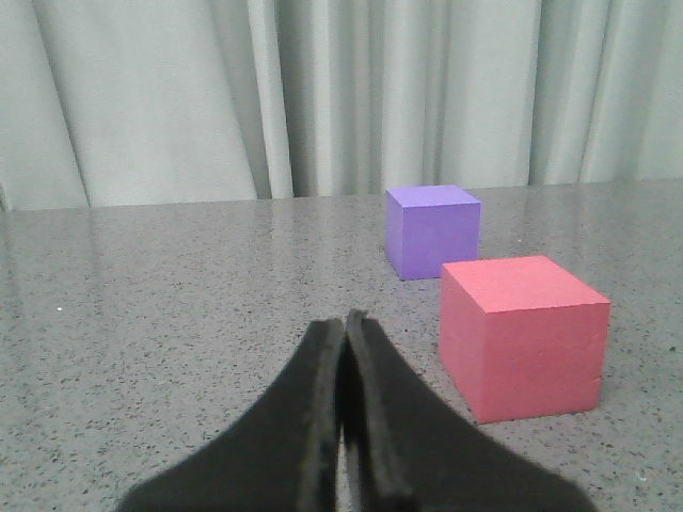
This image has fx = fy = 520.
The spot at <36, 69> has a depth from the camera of 0.569m.
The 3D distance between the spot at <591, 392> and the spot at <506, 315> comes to 0.065m.
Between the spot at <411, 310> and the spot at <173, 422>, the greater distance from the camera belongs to the spot at <411, 310>.
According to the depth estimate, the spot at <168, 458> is 0.232m from the camera.
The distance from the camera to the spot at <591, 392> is 0.253m.
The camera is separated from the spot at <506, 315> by 0.233m.
